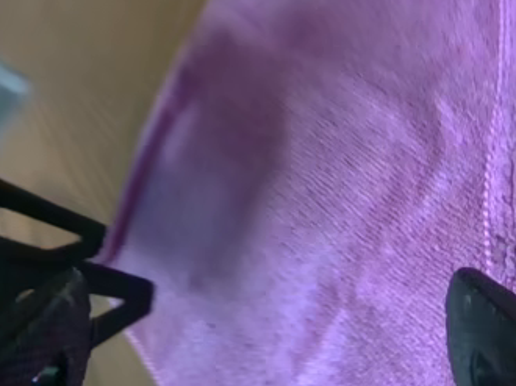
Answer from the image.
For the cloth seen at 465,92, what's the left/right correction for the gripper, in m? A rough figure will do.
right: 0.07 m
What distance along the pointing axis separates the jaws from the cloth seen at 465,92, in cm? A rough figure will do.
10 cm
